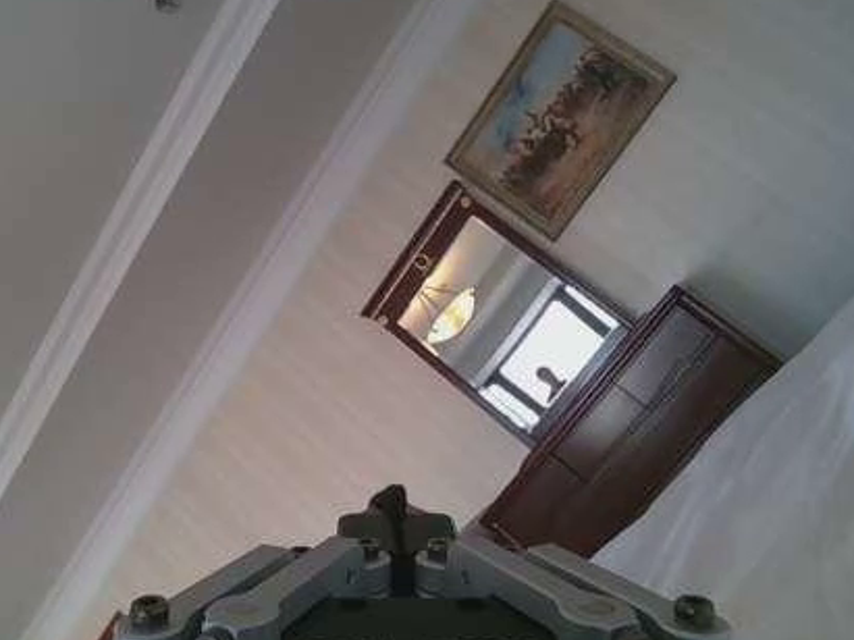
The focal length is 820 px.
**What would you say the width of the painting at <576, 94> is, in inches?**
Around 31.1 in across.

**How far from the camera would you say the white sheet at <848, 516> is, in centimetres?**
That's 56.2 cm.

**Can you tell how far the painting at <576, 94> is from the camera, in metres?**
The painting at <576, 94> sits about 3.351 m away.

